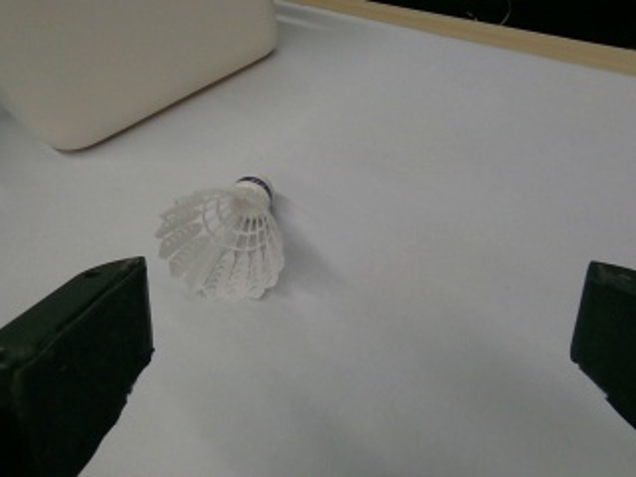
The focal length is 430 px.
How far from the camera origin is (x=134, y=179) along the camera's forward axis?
0.314 metres

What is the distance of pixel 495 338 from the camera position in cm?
18.8

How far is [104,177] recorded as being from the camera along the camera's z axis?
0.321 metres

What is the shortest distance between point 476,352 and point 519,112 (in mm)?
206

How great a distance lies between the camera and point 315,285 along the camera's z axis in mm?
224

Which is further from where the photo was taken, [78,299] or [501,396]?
[501,396]

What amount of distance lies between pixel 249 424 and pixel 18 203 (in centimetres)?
25.3

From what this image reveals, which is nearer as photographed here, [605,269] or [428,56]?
[605,269]

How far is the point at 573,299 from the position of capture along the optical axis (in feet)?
0.644

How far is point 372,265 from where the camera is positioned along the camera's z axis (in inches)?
8.98

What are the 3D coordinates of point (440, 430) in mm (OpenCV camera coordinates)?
(47, 73, 165)

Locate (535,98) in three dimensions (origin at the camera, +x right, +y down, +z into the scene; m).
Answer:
(0.164, -0.106, 0.325)

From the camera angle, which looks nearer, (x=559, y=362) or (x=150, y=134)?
(x=559, y=362)

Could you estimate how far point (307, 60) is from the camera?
419 mm

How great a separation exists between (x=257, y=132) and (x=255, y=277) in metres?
0.151

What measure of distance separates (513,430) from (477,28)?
45.7cm

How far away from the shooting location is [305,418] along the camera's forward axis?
17.5 cm
